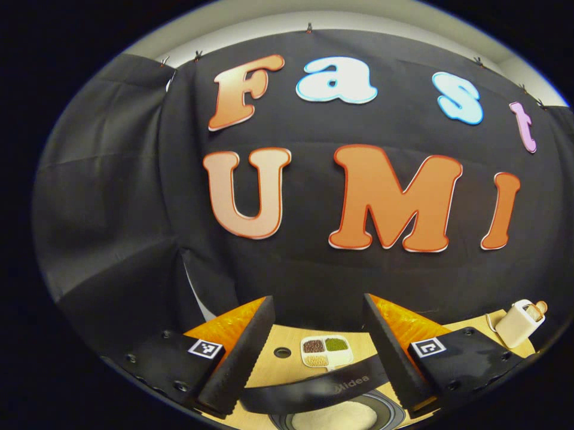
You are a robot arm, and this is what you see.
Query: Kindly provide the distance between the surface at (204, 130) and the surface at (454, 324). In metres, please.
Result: 1.279 m
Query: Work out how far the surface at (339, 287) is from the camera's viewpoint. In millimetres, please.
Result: 533 mm
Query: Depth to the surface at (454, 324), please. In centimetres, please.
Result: 41.8 cm
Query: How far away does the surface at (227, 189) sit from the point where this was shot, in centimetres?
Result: 57.6 cm
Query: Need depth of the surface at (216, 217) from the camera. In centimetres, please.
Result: 63.0 cm
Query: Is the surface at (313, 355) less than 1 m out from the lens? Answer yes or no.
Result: Yes
